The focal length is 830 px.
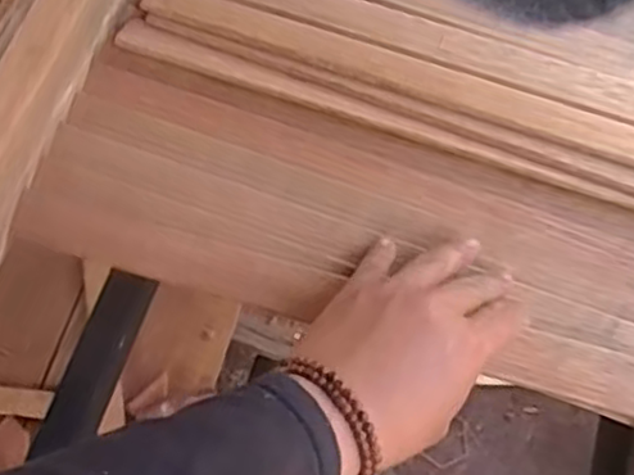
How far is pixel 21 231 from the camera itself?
1.578ft

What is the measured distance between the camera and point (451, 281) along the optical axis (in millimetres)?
444

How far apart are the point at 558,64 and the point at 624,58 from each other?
0.043m

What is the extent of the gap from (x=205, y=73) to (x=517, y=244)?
0.215m

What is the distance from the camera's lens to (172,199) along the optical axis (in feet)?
1.592

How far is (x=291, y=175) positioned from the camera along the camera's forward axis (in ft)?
1.657

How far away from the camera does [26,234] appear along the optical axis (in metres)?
0.479

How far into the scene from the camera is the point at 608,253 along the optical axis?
1.709 ft

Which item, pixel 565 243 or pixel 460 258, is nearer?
pixel 460 258

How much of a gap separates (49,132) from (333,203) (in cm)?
17.9

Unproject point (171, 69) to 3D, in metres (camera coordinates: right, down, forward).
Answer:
(-0.093, -0.106, 0.522)

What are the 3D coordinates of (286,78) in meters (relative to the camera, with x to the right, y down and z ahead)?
(-0.020, -0.099, 0.525)

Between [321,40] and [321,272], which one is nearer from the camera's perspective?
[321,272]

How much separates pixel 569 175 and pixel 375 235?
0.120m

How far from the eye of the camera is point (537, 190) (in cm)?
52.3

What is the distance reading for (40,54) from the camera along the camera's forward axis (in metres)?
0.509

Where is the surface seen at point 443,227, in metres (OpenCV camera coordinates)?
(0.072, -0.006, 0.510)

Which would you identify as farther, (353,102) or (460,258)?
(353,102)

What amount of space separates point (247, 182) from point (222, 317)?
483 millimetres

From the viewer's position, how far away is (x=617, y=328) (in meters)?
0.501

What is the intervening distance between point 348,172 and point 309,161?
0.024 metres
